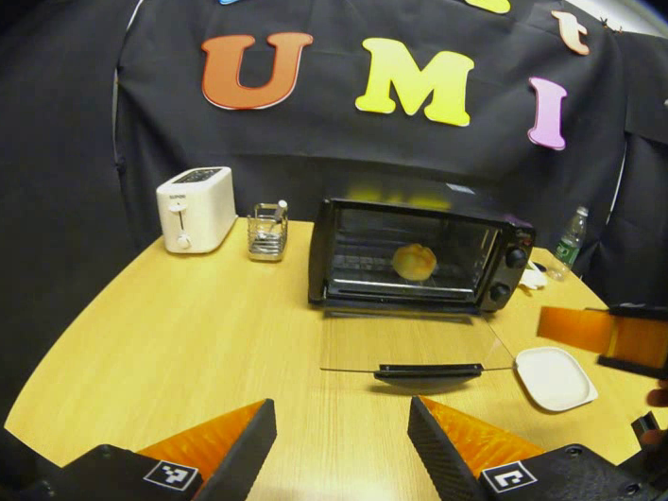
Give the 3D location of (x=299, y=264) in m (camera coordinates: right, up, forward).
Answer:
(-0.064, -0.028, 0.546)

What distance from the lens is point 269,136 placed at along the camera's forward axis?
72.0 cm

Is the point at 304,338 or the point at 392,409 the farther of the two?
the point at 304,338

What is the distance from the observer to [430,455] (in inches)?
3.74

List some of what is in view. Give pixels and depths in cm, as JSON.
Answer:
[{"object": "white plate", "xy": [554, 377], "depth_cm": 29.9}, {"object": "electric oven", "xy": [420, 255], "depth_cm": 43.6}, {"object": "dark bar handle", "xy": [430, 371], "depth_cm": 29.8}, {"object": "table", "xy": [173, 336], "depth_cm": 34.3}]

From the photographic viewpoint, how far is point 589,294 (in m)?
0.52

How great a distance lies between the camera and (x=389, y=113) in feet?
2.33

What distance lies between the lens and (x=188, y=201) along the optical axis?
0.49 meters

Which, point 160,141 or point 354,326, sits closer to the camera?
point 354,326

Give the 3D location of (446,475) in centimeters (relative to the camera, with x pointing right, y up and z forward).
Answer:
(4.0, -9.2, 7.5)

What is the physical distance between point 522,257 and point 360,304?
248 mm

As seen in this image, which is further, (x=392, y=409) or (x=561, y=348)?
(x=561, y=348)

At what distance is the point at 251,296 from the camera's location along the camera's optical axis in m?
0.44

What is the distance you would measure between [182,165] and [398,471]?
2.823ft

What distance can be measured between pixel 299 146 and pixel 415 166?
1.013 feet

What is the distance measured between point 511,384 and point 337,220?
0.33m

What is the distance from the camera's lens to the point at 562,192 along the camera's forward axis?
75.1 cm

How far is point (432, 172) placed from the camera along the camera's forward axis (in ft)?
2.52
